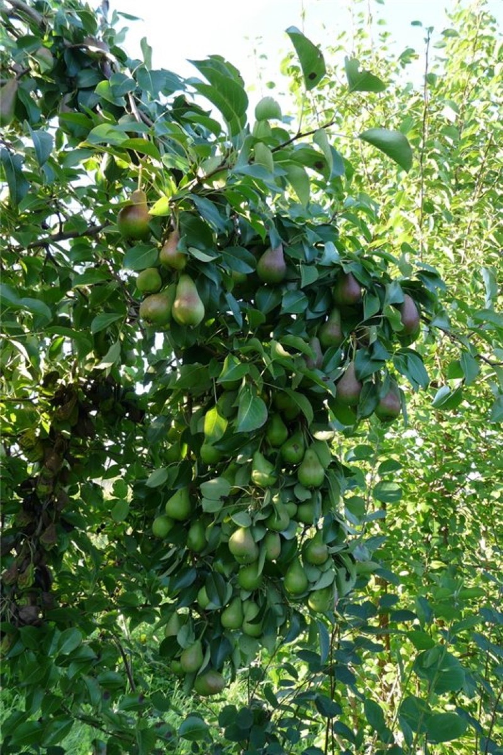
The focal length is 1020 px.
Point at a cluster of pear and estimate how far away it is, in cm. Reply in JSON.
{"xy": [152, 278], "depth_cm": 183.3}
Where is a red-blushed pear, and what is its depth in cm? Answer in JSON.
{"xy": [134, 217], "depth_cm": 178.9}
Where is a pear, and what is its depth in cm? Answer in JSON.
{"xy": [187, 303], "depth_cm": 177.1}
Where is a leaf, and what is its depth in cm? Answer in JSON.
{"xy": [307, 58], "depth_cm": 174.2}
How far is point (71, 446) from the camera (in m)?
2.619
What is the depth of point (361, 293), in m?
1.979
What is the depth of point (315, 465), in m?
1.953
